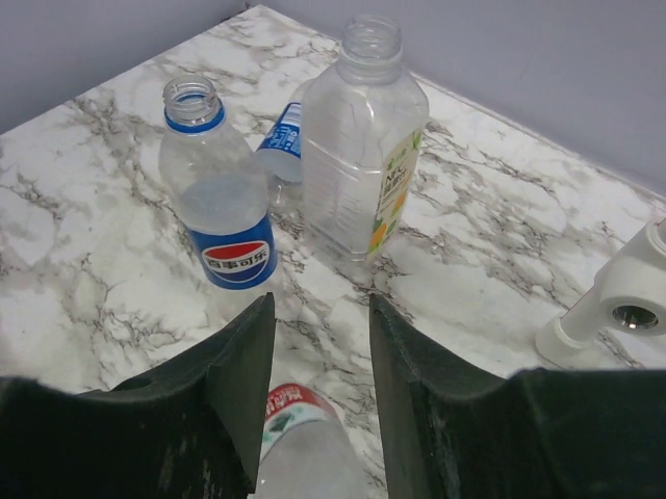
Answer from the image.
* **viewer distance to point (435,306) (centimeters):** 39.8
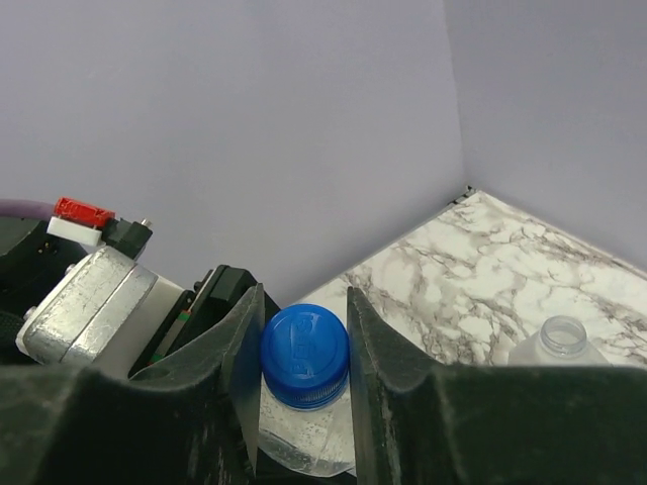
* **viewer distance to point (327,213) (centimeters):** 78.4
